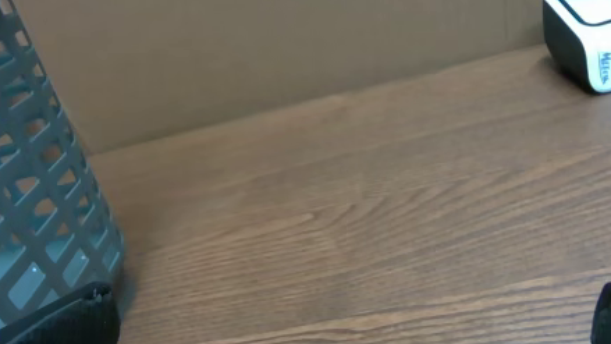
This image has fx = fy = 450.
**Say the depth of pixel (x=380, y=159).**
Pixel (x=380, y=159) sits about 0.452 metres away.

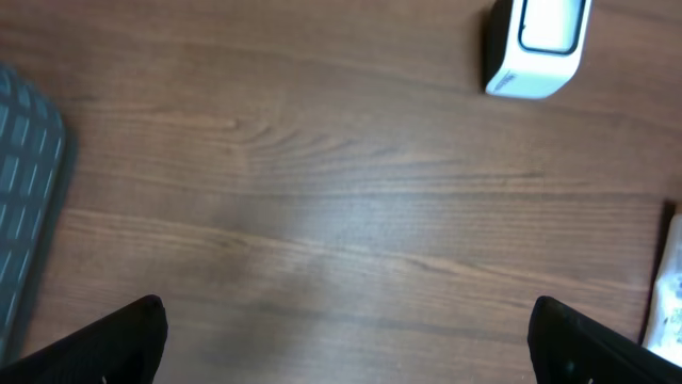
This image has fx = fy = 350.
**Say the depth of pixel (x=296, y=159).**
Pixel (x=296, y=159) sits about 0.391 metres away.

